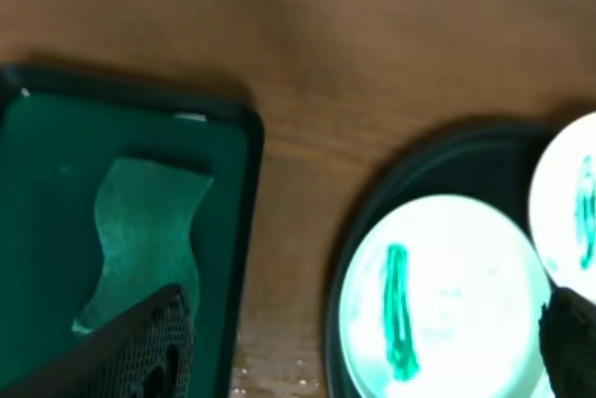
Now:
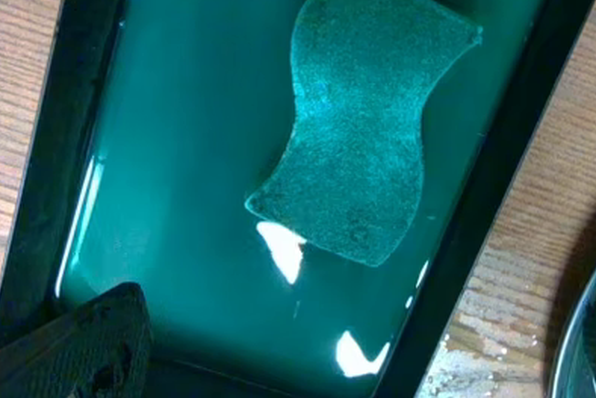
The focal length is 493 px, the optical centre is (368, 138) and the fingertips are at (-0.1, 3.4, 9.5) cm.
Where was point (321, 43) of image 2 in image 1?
[114, 207]
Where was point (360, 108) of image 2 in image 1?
[146, 240]
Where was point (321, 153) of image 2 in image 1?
[125, 275]
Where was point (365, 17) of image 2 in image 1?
[138, 185]
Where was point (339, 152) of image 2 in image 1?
[137, 271]
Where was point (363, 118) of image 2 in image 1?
[149, 246]
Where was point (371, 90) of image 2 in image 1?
[151, 227]
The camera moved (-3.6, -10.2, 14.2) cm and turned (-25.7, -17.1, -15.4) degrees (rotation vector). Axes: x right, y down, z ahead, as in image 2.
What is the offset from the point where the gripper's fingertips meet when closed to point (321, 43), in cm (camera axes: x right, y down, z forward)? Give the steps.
In image 1: (114, 207)
Lens distortion: small
Without the rotation = (114, 207) rotated by (25.7, 17.1, 15.4) degrees = (291, -64)
Shift in y = -64 - 43 = -107 px
Pixels from centre = -64 - 138 = -202 px
Depth = (focal length * move down - pixels from centre * move ahead) / shift = (493 * (-10.2) - (-202) * 14.2) / (-107) = (-5028.6 - (-2868.4)) / (-107) = -2160.2 / (-107) = 20.2 cm
Right of the camera = (x - centre x) * depth / focal length = (321 - 368) * 20.2 / 493 = -1.9 cm
Down from the camera = (y - centre y) * depth / focal length = (43 - 138) * 20.2 / 493 = -3.9 cm
From the fingertips = (right, down, depth) - fingertips = (-1.9, -3.9, 20.2) - (-0.1, 3.4, 9.5) = (-1.8, -7.3, 10.7) cm
Between the fingers? no
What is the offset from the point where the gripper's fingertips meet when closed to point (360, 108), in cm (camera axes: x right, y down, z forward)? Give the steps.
In image 1: (146, 240)
Lens distortion: small
Without the rotation = (146, 240) rotated by (25.7, 17.1, 15.4) degrees = (314, -24)
Shift in y = -24 - 108 = -132 px
Pixels from centre = -24 - 138 = -162 px
Depth = (focal length * move down - pixels from centre * move ahead) / shift = (493 * (-10.2) - (-162) * 14.2) / (-132) = (-5028.6 - (-2300.4)) / (-132) = -2728.2 / (-132) = 20.7 cm
Right of the camera = (x - centre x) * depth / focal length = (360 - 368) * 20.7 / 493 = -0.3 cm
Down from the camera = (y - centre y) * depth / focal length = (108 - 138) * 20.7 / 493 = -1.3 cm
From the fingertips = (right, down, depth) - fingertips = (-0.3, -1.3, 20.7) - (-0.1, 3.4, 9.5) = (-0.2, -4.7, 11.2) cm
Between the fingers? no
